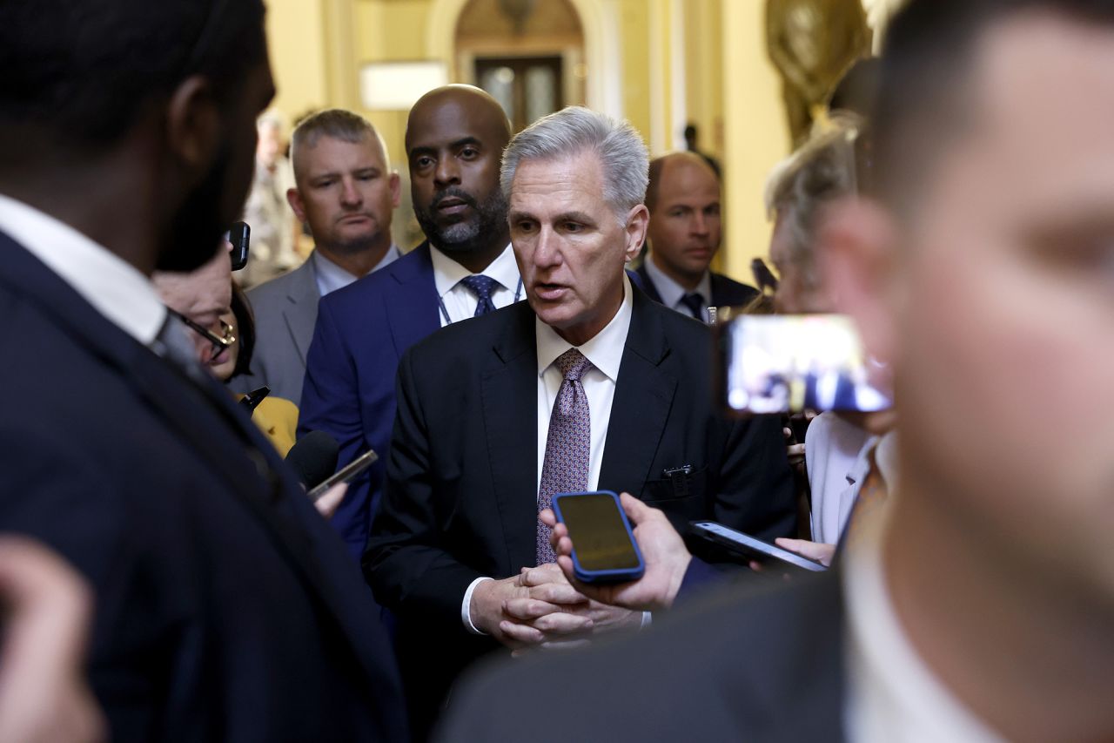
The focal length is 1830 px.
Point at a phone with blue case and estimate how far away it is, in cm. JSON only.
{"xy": [600, 536], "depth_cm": 247.0}
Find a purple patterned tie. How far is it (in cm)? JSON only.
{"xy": [566, 444], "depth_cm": 287.4}
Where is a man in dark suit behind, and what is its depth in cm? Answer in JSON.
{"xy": [533, 408], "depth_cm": 289.8}
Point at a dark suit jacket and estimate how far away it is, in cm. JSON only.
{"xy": [498, 469], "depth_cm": 286.1}
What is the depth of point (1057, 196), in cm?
147.8
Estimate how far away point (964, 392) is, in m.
1.505
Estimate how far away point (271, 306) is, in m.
3.851
